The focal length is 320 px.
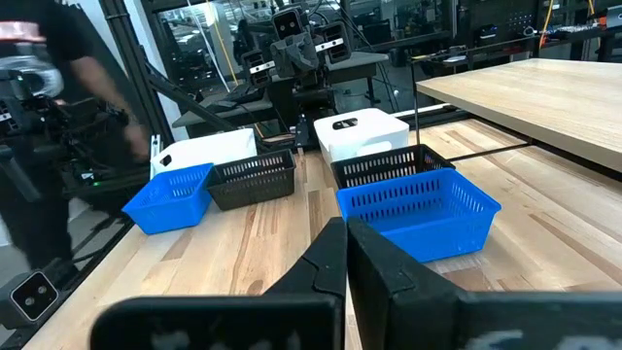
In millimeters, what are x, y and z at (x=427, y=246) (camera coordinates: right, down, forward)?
(114, 72, 324)

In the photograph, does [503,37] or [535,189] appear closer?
[535,189]

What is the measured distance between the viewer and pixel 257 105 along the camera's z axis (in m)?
1.157

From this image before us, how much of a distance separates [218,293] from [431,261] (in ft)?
0.788

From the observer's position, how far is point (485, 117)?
0.320 meters

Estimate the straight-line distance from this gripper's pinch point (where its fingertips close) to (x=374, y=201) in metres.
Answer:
0.308

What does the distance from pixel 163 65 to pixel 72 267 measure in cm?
357.9

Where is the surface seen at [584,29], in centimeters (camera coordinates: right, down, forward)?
(201.4, -110.2, 234.8)

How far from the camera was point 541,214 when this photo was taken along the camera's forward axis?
376 mm

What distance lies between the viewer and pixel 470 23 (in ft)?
7.354

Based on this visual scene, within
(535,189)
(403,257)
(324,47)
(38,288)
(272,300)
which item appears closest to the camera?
(272,300)

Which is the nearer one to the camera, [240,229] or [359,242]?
[359,242]

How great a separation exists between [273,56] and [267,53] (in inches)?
0.72

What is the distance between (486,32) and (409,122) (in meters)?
2.006

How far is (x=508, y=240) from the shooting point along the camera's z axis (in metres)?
0.347

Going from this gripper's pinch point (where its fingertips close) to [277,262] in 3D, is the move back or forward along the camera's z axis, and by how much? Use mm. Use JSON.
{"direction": "forward", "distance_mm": 280}

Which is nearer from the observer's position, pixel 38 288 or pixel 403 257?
pixel 403 257

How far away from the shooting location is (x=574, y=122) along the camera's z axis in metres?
0.236

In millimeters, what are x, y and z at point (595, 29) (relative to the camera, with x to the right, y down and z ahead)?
(2085, -1098, 2340)

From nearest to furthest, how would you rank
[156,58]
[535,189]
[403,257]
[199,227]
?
[403,257], [535,189], [199,227], [156,58]

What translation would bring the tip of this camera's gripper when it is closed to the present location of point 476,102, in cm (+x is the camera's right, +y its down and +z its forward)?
(16.3, -9.8, 23.0)

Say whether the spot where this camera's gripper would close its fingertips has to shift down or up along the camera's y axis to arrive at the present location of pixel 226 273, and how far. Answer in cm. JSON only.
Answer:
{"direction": "down", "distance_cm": 10.1}

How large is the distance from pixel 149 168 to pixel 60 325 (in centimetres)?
51.8

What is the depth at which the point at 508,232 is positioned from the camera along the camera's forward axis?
35.9cm

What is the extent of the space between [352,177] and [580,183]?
1.022 ft

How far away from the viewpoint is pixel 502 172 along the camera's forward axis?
0.485m

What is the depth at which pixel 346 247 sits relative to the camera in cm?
8.1
